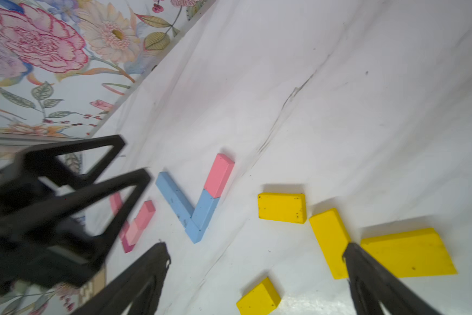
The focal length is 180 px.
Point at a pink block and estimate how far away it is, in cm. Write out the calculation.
Location: (223, 164)
Edge pixels: (211, 195), (226, 156)
Span in the image = sqrt((226 - 211)^2 + (195 - 156)^2) = 42 px
Actual span: about 6.4 cm
Distance = focal length * actual span / span in the image = 180 * 6.4 / 42 = 27.4 cm
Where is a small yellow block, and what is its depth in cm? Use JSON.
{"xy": [413, 254], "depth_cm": 15.7}
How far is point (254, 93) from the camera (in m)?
0.271
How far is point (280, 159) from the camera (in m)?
0.246
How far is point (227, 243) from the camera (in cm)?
28.9
